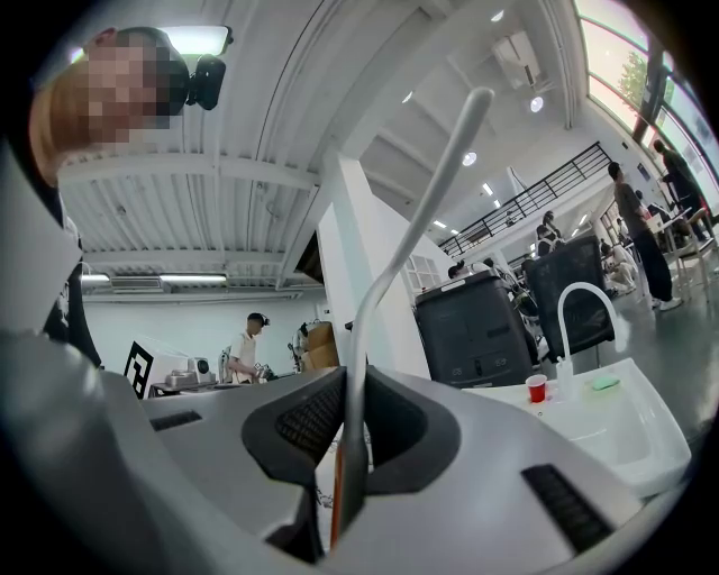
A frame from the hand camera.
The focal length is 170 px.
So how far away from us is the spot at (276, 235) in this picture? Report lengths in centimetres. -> 249 cm
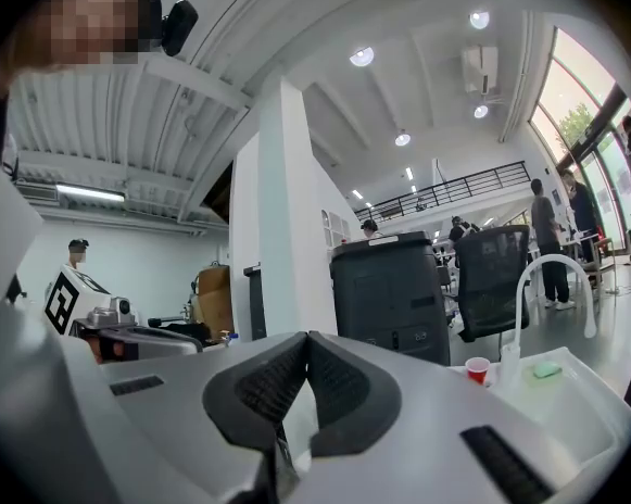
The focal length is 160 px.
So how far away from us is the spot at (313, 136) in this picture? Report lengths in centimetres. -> 465 cm
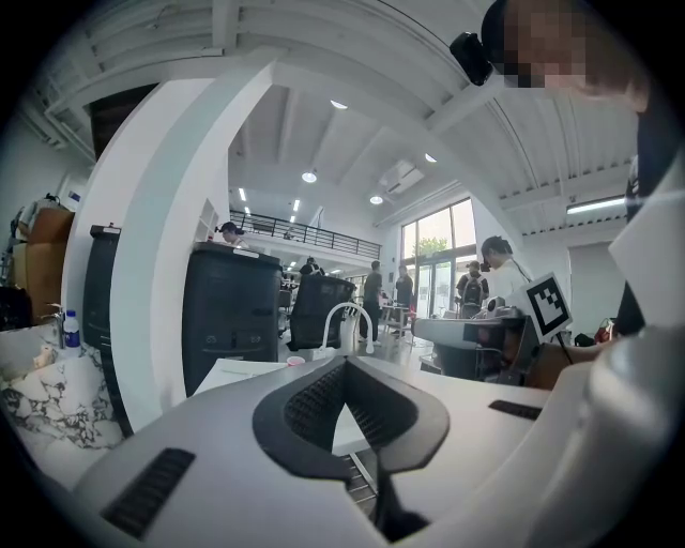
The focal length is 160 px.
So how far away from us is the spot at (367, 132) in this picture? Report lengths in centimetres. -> 372 cm
